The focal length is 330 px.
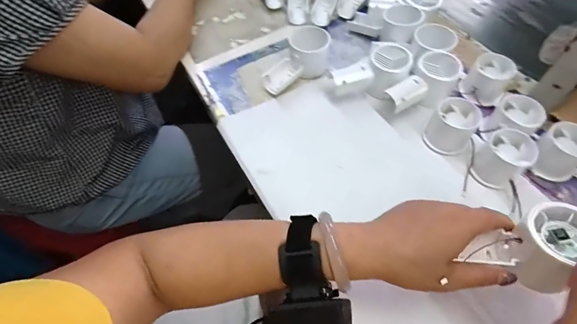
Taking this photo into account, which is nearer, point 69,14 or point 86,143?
point 69,14

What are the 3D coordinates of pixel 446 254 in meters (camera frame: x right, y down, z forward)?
(0.124, 0.073, 0.261)

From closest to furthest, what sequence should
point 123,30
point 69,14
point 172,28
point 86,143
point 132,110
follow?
point 69,14 < point 123,30 < point 172,28 < point 86,143 < point 132,110

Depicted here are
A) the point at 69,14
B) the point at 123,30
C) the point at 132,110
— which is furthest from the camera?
the point at 132,110

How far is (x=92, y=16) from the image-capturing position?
40.2 centimetres

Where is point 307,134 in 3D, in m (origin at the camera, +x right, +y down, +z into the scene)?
(0.027, -0.038, 0.462)

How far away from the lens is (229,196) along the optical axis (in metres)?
0.733

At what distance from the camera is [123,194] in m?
0.622

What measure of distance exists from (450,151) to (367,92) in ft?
0.466

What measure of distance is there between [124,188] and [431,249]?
55.1 centimetres

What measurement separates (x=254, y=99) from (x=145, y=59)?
0.165 metres

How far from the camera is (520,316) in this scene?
0.322 m

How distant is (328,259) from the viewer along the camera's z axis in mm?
273

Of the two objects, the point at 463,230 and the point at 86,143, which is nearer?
the point at 463,230

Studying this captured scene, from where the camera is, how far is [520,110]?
42.1 centimetres

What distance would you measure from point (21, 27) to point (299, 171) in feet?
1.160

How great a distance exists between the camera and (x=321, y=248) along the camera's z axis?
27.6 centimetres

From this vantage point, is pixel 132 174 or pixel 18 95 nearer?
pixel 18 95

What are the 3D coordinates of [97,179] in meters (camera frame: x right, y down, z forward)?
(-0.338, 0.031, 0.585)

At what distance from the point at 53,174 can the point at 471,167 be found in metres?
0.624

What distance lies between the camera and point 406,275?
10.37 inches

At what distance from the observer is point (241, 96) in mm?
493

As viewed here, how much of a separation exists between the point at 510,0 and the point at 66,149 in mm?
839
